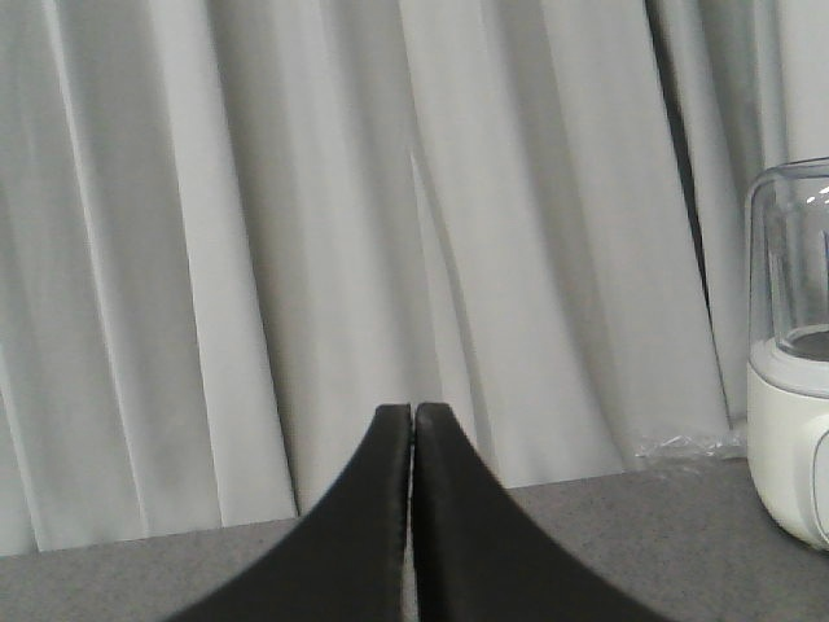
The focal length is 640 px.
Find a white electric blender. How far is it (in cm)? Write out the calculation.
Pixel: (790, 195)
Opposite edges: (788, 165), (788, 530)
Size in the image = 530 - 165 = 365 px
Physical size ≈ 35.1 cm
Depth = focal length · physical size / size in the image = 640 · 35.1 / 365 = 61.5 cm
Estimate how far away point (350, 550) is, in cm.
7.1
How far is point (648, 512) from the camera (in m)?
0.72
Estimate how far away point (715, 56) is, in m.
0.76
